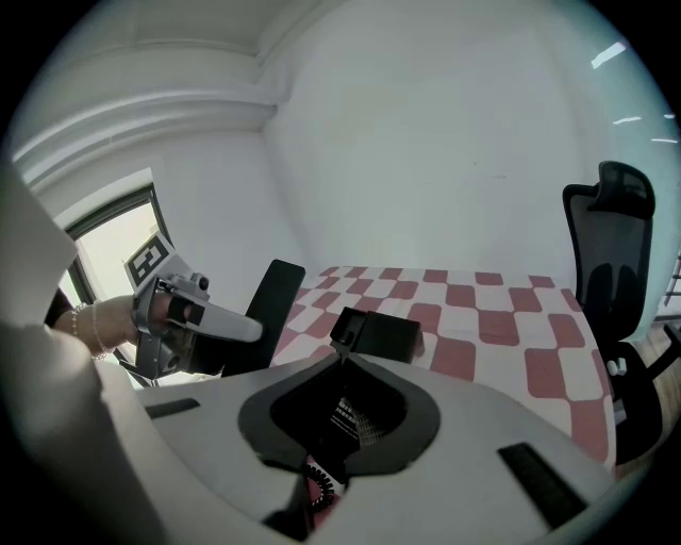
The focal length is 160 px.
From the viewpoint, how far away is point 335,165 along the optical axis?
3.314ft

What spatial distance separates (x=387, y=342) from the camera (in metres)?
0.170

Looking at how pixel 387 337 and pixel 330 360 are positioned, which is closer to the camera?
pixel 330 360

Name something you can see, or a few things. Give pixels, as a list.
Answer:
- red-and-white checked cloth (500, 320)

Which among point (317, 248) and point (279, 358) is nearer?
point (279, 358)

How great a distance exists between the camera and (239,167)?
1138 mm

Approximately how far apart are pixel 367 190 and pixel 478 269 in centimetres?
86.4

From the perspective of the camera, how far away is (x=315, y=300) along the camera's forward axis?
0.490 m

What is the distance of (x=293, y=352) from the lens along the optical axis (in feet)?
1.025

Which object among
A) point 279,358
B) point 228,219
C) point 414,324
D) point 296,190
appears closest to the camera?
point 414,324

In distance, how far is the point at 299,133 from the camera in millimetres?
1012

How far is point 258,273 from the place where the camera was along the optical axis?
1371mm

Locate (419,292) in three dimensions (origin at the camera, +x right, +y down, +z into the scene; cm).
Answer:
(19.1, 4.8, 37.6)

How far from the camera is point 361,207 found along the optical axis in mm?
1073

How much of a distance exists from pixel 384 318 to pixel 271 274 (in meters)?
0.147

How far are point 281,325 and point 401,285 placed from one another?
0.348 m

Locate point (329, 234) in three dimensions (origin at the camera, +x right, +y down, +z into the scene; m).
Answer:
(-0.118, -0.330, 1.362)

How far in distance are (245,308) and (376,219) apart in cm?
130.7
